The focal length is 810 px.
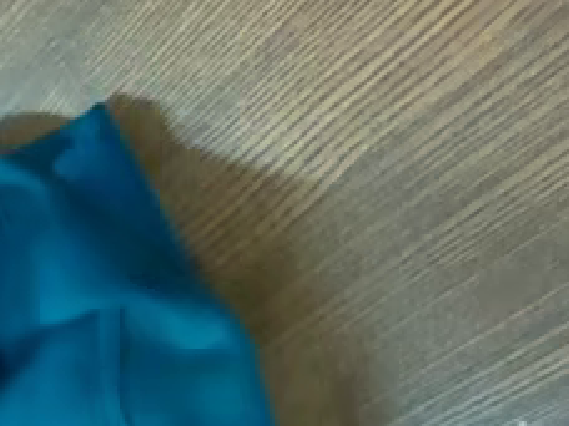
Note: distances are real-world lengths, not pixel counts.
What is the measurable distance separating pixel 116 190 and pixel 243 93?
5.5cm

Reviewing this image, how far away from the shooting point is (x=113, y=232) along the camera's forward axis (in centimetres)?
26.7

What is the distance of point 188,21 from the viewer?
10.74 inches

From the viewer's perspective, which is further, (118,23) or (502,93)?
(118,23)

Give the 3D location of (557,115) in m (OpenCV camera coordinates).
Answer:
(0.078, -0.028, 0.237)

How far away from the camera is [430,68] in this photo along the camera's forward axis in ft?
0.81

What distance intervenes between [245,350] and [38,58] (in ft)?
0.45

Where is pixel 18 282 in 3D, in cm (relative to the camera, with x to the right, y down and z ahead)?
(-8.6, 2.3, 26.0)

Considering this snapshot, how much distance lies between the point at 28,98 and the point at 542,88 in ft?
0.61

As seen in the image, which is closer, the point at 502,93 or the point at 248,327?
the point at 502,93

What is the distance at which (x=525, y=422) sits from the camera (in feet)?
0.85

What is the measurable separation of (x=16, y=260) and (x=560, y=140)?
0.565ft

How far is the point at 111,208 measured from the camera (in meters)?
0.28

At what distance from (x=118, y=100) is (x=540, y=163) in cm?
14.5

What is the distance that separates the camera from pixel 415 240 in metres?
0.26

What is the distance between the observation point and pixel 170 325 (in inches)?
9.86

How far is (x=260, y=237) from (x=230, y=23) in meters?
0.07

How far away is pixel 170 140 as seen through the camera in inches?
11.18

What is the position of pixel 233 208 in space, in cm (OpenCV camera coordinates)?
(-1.8, -0.2, 28.0)

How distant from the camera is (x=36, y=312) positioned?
0.26m
